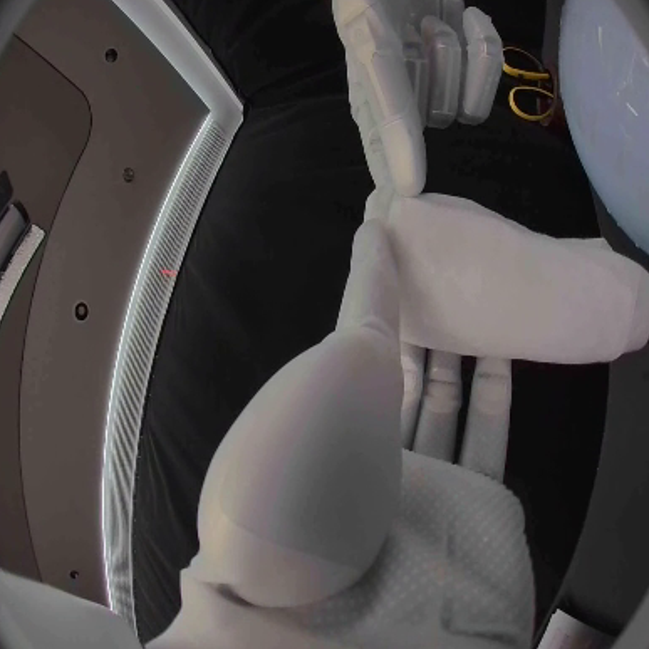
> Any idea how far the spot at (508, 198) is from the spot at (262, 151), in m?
1.198 m
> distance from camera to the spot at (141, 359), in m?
1.014 m
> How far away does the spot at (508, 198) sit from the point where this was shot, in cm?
48.8 cm
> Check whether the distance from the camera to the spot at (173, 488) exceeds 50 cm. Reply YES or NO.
YES
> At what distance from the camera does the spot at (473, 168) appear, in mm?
557 mm
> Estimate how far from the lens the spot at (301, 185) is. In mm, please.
893 mm
